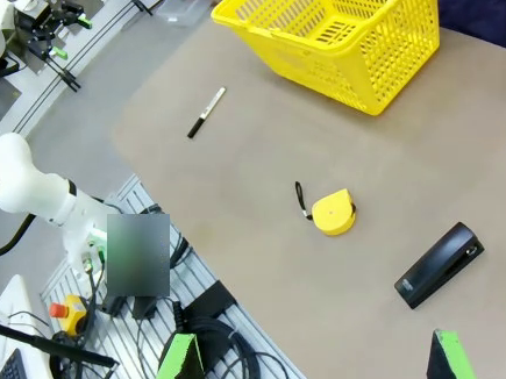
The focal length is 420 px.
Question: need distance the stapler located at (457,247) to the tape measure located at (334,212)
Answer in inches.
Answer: 7.5 inches

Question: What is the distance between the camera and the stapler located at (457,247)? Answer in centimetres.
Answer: 46.8 centimetres

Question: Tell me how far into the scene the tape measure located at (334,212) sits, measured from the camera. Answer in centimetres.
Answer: 59.3 centimetres

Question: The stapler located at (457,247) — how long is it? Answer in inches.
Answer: 4.4 inches

